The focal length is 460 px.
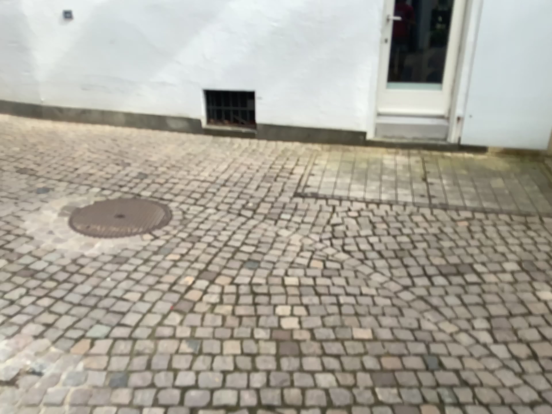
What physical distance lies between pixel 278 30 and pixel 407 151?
70.0 inches

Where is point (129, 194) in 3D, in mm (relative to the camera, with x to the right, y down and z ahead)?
(-1186, -110, 3809)

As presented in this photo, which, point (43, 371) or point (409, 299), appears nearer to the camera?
point (43, 371)

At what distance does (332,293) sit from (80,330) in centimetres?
131

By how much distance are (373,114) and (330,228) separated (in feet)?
6.17

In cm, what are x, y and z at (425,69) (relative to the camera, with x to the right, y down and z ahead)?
(158, -142, 468)

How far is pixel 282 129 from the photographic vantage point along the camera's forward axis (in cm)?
497

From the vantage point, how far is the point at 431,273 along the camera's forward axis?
2.75 metres

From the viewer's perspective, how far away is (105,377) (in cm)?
190

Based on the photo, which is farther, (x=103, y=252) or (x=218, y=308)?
(x=103, y=252)

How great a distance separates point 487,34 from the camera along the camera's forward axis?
4090 millimetres

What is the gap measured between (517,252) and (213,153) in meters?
2.88

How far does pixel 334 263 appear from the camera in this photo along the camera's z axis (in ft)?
9.36

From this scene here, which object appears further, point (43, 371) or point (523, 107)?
point (523, 107)

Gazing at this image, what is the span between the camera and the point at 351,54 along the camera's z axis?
4496mm

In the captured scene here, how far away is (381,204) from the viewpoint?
362cm

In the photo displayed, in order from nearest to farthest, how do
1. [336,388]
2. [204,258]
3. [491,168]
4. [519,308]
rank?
[336,388]
[519,308]
[204,258]
[491,168]

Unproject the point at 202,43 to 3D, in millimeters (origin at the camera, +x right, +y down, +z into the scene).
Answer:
(-724, -1732, 4809)

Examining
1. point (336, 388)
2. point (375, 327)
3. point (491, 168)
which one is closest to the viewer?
point (336, 388)

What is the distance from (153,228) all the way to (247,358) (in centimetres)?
150

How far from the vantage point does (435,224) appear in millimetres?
3316

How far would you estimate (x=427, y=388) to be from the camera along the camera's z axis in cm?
193

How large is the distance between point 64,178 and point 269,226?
1977mm
